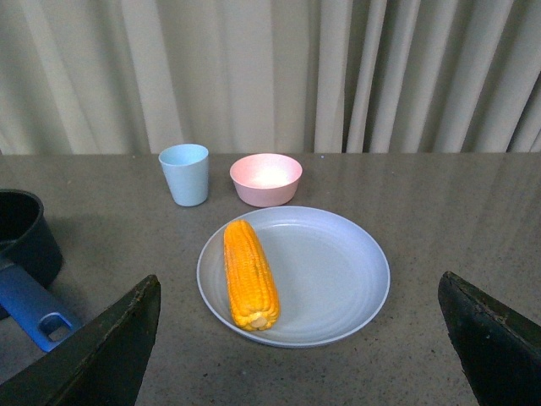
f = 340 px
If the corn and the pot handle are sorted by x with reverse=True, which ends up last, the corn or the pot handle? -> The pot handle.
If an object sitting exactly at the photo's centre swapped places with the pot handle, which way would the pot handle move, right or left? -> Right.
